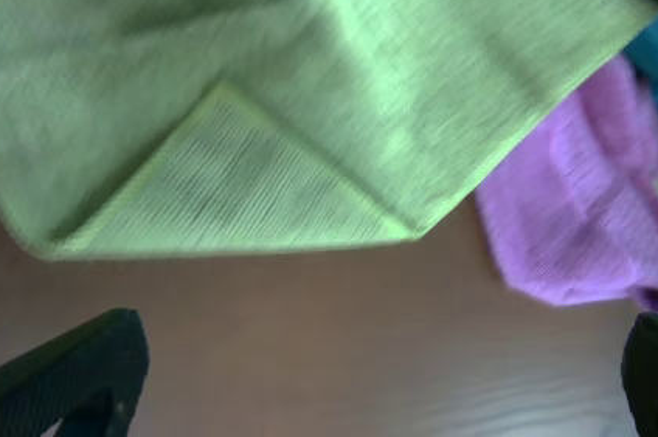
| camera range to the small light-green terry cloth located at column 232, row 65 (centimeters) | 19.8 |
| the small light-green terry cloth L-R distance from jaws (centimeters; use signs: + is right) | -5.7 |
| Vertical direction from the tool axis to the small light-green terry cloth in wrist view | up |
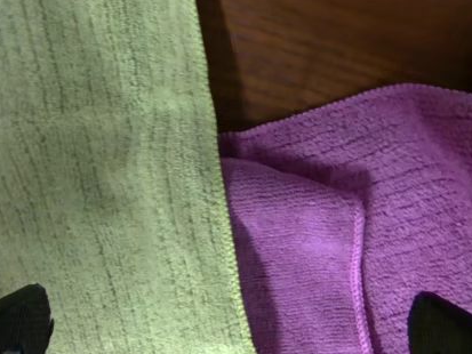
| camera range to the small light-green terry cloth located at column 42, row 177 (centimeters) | 18.1 |
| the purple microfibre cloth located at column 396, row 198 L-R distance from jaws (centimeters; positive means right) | 7.8 |
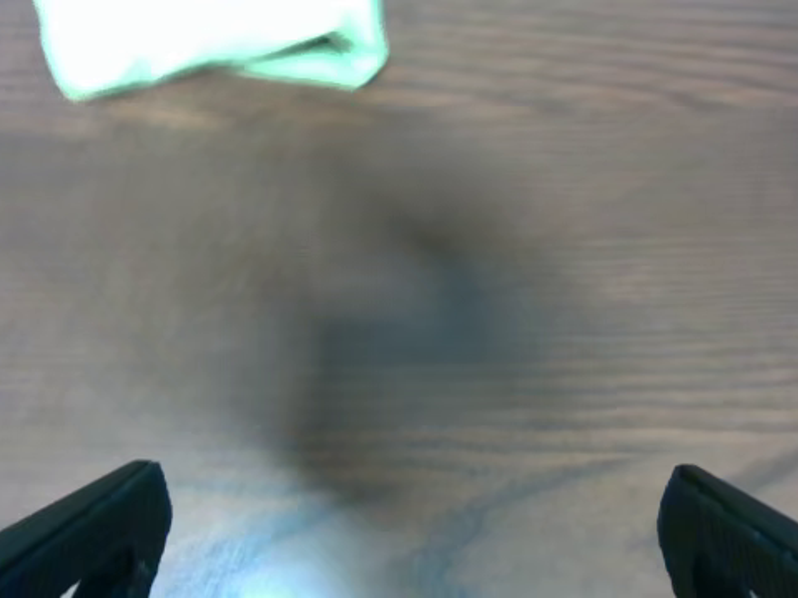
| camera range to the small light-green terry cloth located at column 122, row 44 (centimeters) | 26.1 |
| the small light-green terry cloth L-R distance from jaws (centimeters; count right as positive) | -14.0 |
